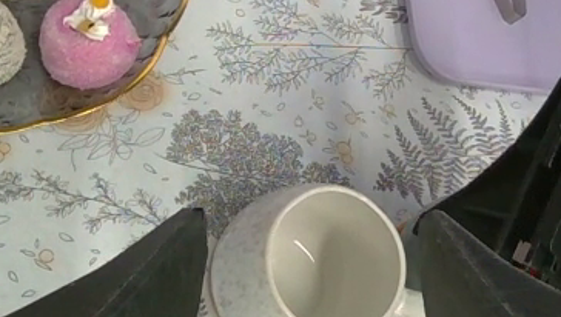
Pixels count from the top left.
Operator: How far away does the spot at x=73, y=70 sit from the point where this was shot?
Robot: I'd say 37.9 cm.
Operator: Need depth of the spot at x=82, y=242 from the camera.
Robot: Roughly 38.0 cm.
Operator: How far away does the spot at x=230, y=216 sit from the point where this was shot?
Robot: 41.6 cm.
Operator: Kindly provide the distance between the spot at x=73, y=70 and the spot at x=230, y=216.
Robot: Approximately 12.7 cm.
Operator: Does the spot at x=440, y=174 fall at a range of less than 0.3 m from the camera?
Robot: No.
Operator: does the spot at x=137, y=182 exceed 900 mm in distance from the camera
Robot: No.
